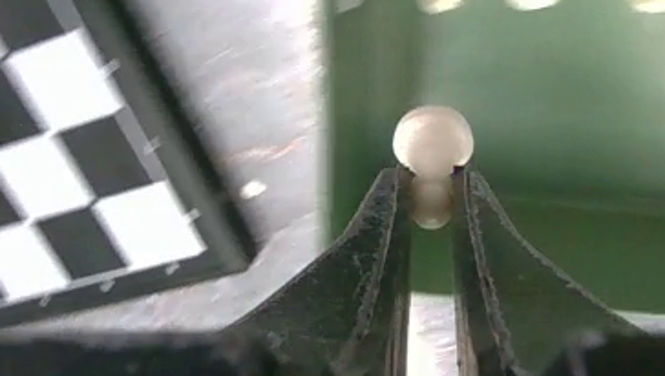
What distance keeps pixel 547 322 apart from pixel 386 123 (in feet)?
0.674

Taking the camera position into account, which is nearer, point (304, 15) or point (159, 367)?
point (159, 367)

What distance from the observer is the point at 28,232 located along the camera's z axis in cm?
33.5

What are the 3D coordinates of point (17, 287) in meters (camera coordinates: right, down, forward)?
(-0.128, 0.040, 0.353)

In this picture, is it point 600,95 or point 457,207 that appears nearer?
point 457,207

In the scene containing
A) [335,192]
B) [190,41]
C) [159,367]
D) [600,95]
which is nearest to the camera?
[159,367]

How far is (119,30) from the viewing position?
28.1 centimetres

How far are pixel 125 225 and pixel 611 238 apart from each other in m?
0.184

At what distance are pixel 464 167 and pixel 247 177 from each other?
180mm

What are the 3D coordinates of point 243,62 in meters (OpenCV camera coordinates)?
(-0.031, -0.046, 0.290)

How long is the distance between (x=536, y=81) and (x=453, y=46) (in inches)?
1.22

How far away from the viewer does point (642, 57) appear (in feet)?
0.820

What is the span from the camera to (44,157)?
0.314 m

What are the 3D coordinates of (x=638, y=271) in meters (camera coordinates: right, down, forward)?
(0.102, 0.028, 0.256)

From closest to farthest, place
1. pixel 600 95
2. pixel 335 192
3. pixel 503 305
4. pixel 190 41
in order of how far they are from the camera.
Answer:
pixel 503 305 → pixel 335 192 → pixel 600 95 → pixel 190 41

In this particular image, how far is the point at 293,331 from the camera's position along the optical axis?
8.0cm

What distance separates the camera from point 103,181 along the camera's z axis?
31.3cm

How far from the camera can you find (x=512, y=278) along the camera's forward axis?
0.093 m

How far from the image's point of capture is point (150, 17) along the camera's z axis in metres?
0.289

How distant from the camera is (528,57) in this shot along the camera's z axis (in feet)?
0.854

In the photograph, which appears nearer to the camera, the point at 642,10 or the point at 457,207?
the point at 457,207

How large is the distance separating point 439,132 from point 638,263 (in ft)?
0.457

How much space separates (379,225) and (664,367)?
0.081 meters
